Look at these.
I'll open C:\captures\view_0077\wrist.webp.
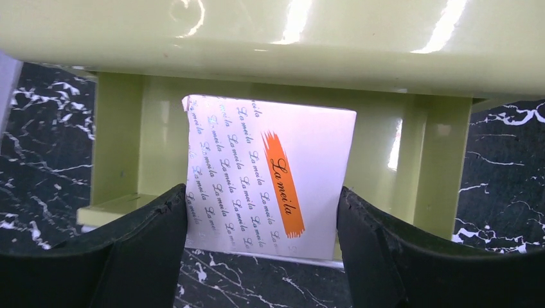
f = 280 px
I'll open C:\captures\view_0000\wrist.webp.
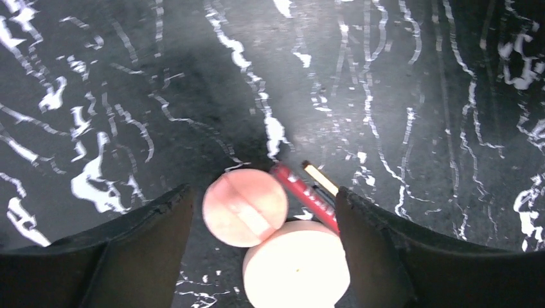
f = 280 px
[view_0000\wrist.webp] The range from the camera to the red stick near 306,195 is 0.196 m.
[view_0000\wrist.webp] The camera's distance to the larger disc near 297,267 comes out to 0.213 m.
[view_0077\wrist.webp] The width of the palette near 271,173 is 0.073 m.
